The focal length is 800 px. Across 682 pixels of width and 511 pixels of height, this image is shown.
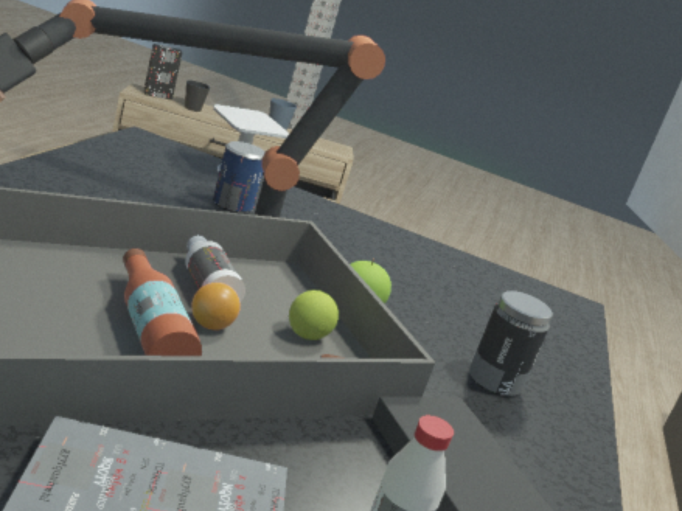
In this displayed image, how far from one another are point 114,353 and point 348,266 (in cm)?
37.1

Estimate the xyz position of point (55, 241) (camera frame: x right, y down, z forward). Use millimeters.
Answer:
(-392, -19, 1120)

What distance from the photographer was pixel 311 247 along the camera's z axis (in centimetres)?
126.2

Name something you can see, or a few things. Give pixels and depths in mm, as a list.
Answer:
- box (482, 491): 828 mm
- bottle (157, 311): 920 mm

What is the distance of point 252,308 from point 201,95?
5.347ft

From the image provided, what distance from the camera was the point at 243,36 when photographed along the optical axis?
1.228 m

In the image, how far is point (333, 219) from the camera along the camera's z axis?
1.544 metres

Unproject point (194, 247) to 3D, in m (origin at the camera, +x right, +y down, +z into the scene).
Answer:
(-0.203, -0.011, 1.127)

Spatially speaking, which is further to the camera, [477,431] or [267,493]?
[477,431]

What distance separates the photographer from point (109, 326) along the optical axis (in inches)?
38.13

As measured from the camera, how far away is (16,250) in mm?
1072

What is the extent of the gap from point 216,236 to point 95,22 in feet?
1.275

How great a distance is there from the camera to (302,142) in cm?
124.3

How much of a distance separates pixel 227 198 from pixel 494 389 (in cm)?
59.5

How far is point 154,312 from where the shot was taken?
3.015 ft

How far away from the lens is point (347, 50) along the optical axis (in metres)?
1.206
